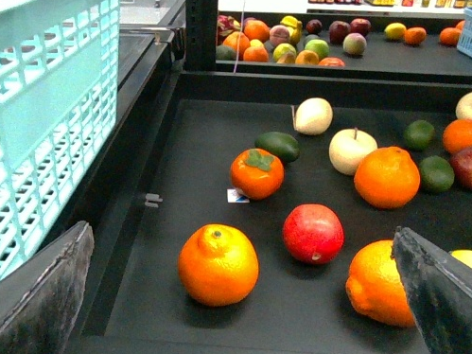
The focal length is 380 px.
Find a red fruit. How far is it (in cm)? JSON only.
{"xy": [313, 232], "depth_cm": 50.9}
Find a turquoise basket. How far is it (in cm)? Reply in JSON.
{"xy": [1, 115], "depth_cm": 23.8}
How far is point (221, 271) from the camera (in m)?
0.442
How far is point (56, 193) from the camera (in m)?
0.350
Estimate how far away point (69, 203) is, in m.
0.394
